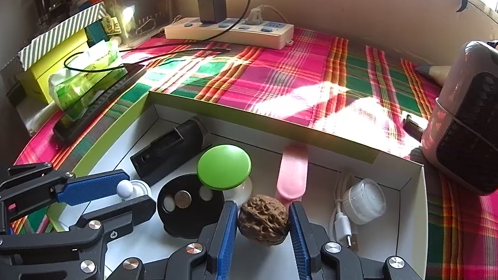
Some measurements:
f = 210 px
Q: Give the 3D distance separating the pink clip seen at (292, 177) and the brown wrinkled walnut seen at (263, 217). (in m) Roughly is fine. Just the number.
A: 0.04
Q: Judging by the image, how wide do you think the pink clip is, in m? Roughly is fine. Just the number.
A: 0.02
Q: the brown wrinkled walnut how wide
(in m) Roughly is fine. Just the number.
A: 0.03
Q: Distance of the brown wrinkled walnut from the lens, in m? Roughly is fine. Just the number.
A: 0.11
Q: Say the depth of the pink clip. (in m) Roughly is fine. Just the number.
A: 0.13
